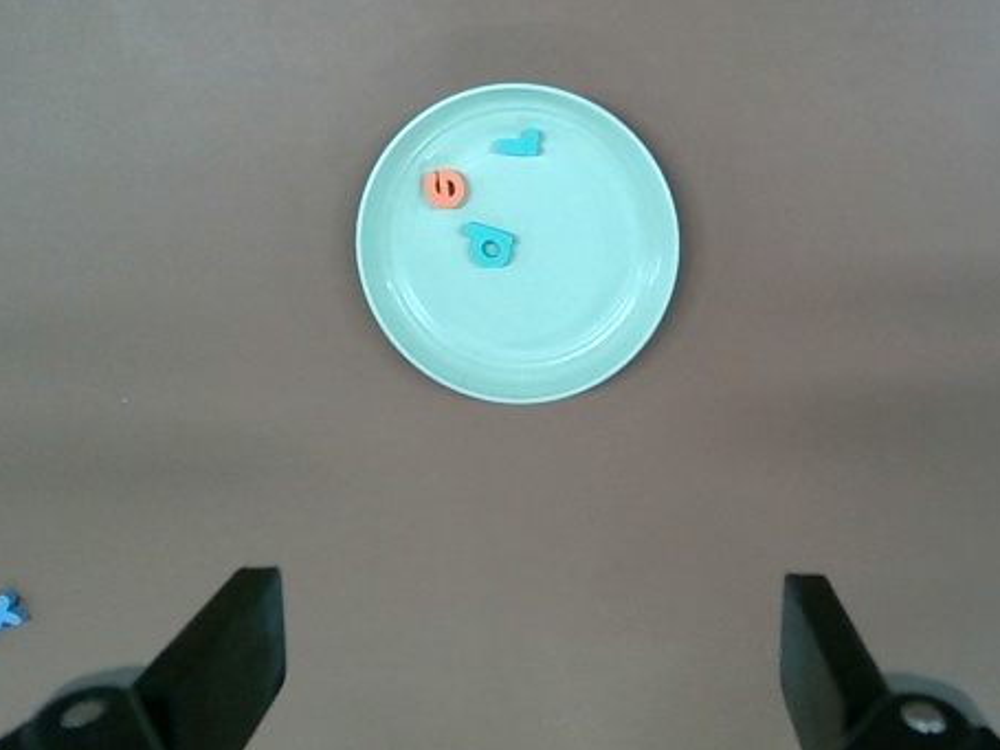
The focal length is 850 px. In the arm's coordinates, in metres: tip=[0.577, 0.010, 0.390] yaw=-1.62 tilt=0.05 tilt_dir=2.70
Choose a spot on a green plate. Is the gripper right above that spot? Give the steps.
Green plate: pixel (550, 328)
Spot straight below the gripper: (585, 278)
Error right in the image ≈ -0.023 m
Error up in the image ≈ -0.032 m
Image right, in the arm's axes = (cos(yaw), sin(yaw)) = (cos(-1.62), sin(-1.62)) = (-0.049, -0.999)
Image up, in the arm's axes = (-sin(yaw), cos(yaw)) = (0.999, -0.049)
Move = error right × image right + error up × image up = -0.023 × (-0.049, -0.999) + (-0.032) × (0.999, -0.049) = (-0.031, 0.025) m
New position = tip + move = (0.577, 0.010) + (-0.031, 0.025) = (0.546, 0.035) m
Length of the move = √((-0.031)² + 0.025²) = 0.040 m
Lined up (within 0.02 m)? 0.040 ≥ 0.02, so no
